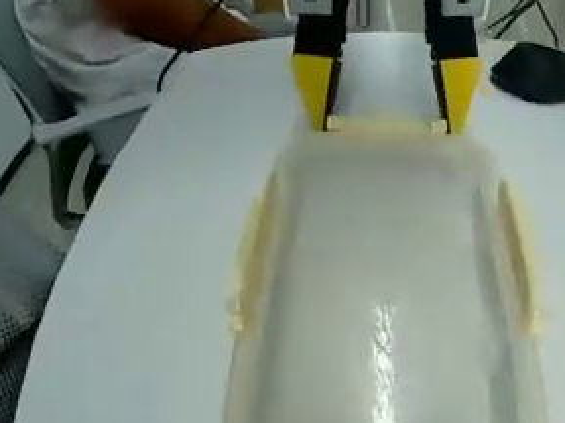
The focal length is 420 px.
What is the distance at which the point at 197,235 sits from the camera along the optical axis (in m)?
0.236

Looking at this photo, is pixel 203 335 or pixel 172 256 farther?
pixel 172 256

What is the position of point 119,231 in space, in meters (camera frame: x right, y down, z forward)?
(-0.106, 0.008, 0.254)

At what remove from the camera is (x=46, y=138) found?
62.6cm

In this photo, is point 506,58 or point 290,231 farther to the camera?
point 506,58

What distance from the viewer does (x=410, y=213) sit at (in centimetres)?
17.7

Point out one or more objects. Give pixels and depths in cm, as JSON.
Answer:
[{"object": "container", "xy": [386, 321], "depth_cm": 14.9}]

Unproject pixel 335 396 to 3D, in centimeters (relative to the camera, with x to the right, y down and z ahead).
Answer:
(1.7, 6.5, 13.6)

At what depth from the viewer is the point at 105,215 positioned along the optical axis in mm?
269

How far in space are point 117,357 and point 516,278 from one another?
19.2 cm

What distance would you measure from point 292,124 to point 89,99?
0.486 metres

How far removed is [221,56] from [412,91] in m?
0.204

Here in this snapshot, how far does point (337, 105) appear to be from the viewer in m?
0.304

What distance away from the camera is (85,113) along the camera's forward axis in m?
0.635

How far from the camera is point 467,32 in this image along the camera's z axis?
0.583 feet

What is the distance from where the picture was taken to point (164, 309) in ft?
0.673

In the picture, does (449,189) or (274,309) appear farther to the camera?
(449,189)

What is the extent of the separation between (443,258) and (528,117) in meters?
0.185
